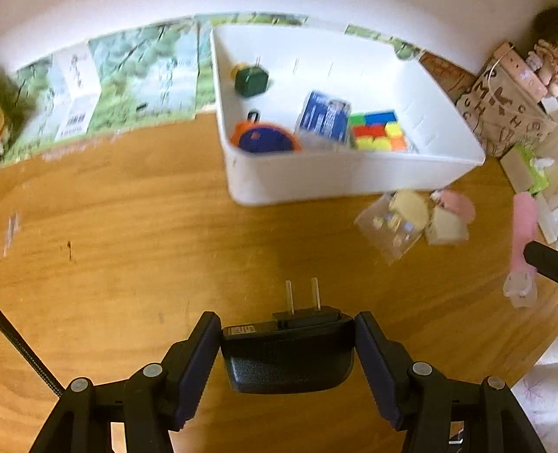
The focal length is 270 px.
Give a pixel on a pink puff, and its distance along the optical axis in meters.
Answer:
(456, 206), 0.302 meters

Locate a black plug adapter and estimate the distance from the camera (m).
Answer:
(287, 356), 0.098 m

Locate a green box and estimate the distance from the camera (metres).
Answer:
(251, 80), 0.298 metres

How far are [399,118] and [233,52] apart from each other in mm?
272

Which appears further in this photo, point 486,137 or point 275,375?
point 486,137

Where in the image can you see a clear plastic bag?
(391, 227)

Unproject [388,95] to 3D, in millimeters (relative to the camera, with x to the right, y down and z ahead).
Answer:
(187, -231, 397)

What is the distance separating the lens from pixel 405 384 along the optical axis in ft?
0.195

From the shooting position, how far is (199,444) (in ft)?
0.535

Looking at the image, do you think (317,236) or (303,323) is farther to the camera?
(317,236)

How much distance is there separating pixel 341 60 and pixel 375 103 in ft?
0.290

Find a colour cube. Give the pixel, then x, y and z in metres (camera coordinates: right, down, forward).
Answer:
(378, 132), at (0.103, -0.101, 0.257)

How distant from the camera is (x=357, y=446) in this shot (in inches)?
7.08

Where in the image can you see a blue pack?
(324, 117)

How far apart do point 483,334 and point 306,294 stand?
0.250 metres

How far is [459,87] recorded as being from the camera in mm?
419

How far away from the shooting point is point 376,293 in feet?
0.811

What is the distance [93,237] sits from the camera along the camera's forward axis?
0.724 ft

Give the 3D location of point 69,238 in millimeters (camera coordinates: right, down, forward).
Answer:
(-217, 7, 215)

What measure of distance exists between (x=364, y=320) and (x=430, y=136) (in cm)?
35.7

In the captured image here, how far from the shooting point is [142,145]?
0.273 metres

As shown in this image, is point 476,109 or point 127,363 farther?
point 476,109

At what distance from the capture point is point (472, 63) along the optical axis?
351 mm
